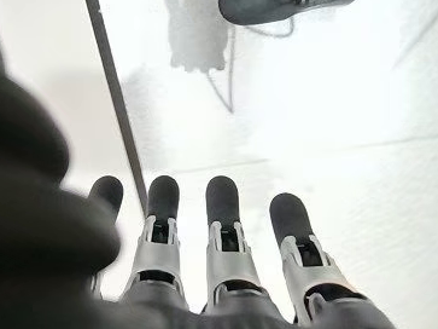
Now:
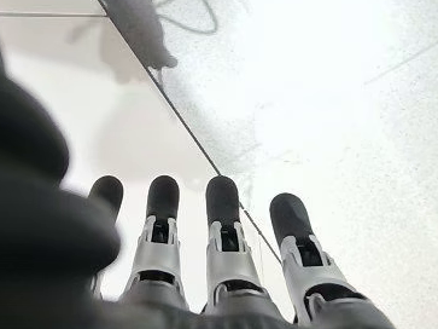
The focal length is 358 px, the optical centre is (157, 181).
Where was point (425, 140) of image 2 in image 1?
[331, 228]
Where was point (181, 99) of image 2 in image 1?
[134, 99]
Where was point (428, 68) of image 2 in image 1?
[358, 164]
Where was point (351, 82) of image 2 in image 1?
[288, 149]
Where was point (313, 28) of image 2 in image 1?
[272, 84]
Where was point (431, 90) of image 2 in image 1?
[353, 185]
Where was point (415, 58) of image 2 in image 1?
[350, 150]
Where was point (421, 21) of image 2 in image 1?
[368, 118]
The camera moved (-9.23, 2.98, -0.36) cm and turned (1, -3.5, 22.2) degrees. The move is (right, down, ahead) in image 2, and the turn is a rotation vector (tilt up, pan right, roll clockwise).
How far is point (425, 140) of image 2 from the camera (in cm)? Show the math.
In image 1: (331, 228)
Lens distortion: small
With the camera's turn undone = (331, 228) rotated by (-1, 3.5, -22.2) degrees = (365, 160)
Disparity in x = 365 - 425 = -60 px
Pixels from centre = 365 - 157 = 208 px
Depth = (focal length · move right - pixels from centre · move ahead) / disparity = (358 · (-9.23) - 208 · (-0.36)) / (-60) = (-3304.34 - (-74.88)) / (-60) = -3229.46 / (-60) = 53.8 cm
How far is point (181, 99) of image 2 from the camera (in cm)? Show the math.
In image 1: (134, 99)
Lens distortion: small
With the camera's turn undone = (134, 99) rotated by (-1, 3.5, -22.2) degrees = (128, 116)
Disparity in x = 128 - 181 = -53 px
Pixels from centre = 128 - 157 = -29 px
Depth = (focal length · move right - pixels from centre · move ahead) / disparity = (358 · (-9.23) - (-29) · (-0.36)) / (-53) = (-3304.34 - 10.44) / (-53) = -3314.78 / (-53) = 62.5 cm
